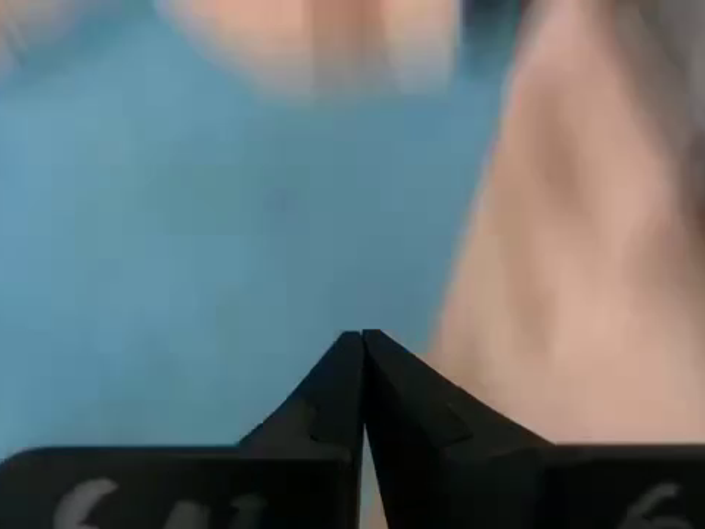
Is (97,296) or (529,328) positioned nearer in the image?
(97,296)

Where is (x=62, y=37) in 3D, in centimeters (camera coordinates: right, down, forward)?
(-11.2, -8.8, 17.4)

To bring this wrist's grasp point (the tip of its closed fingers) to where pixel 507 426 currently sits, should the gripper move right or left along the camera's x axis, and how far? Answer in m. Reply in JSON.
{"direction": "right", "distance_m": 0.019}

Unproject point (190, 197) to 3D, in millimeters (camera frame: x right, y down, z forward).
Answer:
(-56, -23, 159)

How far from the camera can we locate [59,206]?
0.476 feet

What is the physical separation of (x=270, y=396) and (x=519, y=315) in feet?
0.307

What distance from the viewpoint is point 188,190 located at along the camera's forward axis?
0.524 feet

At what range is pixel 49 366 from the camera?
12.5 centimetres

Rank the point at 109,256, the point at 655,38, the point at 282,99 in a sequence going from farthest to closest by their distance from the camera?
1. the point at 655,38
2. the point at 282,99
3. the point at 109,256

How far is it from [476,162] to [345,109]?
2.29 inches

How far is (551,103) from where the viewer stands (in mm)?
229

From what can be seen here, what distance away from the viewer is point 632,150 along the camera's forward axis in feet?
0.753

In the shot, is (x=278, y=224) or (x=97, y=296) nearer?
(x=97, y=296)

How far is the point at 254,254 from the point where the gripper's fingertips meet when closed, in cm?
6.2

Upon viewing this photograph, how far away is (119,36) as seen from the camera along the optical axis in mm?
181

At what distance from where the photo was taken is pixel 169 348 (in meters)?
0.136

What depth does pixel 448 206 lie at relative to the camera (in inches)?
7.38

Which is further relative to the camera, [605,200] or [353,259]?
[605,200]

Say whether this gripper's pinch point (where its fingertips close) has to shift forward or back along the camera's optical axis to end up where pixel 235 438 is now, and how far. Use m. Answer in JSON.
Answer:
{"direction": "forward", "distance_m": 0.022}

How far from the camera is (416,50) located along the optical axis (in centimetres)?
22.2

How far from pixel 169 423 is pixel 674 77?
0.967 ft

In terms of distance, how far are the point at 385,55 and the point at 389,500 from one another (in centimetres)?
18.9

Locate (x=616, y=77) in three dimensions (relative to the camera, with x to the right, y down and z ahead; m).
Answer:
(0.132, -0.095, 0.251)

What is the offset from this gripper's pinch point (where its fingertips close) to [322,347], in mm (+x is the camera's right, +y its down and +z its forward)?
(-11, 6, 40)

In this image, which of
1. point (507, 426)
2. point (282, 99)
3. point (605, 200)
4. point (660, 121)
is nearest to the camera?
point (507, 426)

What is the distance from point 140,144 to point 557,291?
0.531 ft

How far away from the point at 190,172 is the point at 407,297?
3.44 inches
